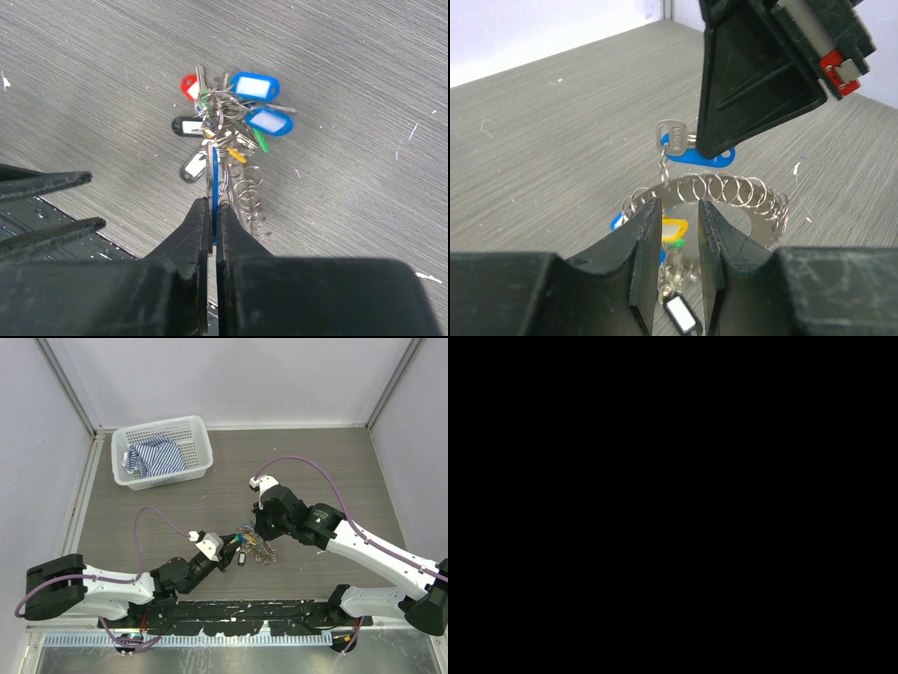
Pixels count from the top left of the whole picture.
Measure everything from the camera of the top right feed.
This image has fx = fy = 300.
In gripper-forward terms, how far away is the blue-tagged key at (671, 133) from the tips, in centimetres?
about 5.7 cm
